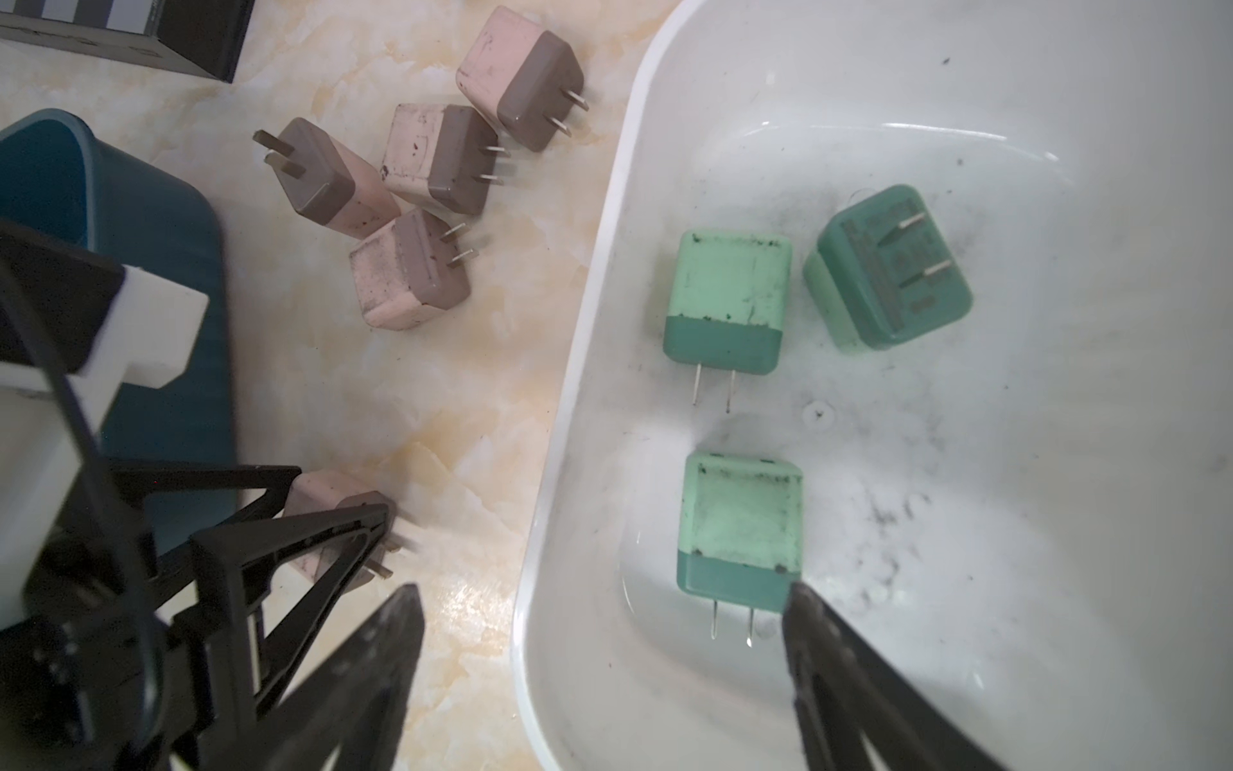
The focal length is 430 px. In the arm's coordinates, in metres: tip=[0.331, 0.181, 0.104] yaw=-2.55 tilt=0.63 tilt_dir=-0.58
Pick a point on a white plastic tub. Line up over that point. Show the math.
White plastic tub: pixel (1012, 453)
Spot straight below the gripper: (668, 531)
Gap right in the picture ≈ 0.123 m
Gap up in the picture ≈ 0.033 m
Picture right, in the arm's axes = (cos(yaw), sin(yaw)) = (cos(-2.55), sin(-2.55)) = (-0.830, -0.558)
Picture up, in the arm's axes = (-sin(yaw), cos(yaw)) = (0.558, -0.830)
Move = gap right × picture right + gap up × picture up = 0.123 × (-0.830, -0.558) + 0.033 × (0.558, -0.830) = (-0.084, -0.096) m
New position = tip + move = (0.331, 0.181) + (-0.084, -0.096) = (0.247, 0.085) m
Distance to move = √((-0.084)² + (-0.096)²) = 0.128 m
Lined up before moving (within 0.02 m)? 0.128 ≥ 0.02, so no
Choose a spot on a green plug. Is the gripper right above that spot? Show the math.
Green plug: pixel (883, 279)
Spot straight below the gripper: (668, 531)
Gap right in the picture ≈ 0.071 m
Gap up in the picture ≈ 0.081 m
Picture right, in the arm's axes = (cos(yaw), sin(yaw)) = (cos(-2.55), sin(-2.55)) = (-0.830, -0.558)
Picture up, in the arm's axes = (-sin(yaw), cos(yaw)) = (0.558, -0.830)
Move = gap right × picture right + gap up × picture up = 0.071 × (-0.830, -0.558) + 0.081 × (0.558, -0.830) = (-0.014, -0.107) m
New position = tip + move = (0.331, 0.181) + (-0.014, -0.107) = (0.317, 0.074) m
Distance to move = √((-0.014)² + (-0.107)²) = 0.108 m
Lined up (within 0.02 m)? 0.108 ≥ 0.02, so no
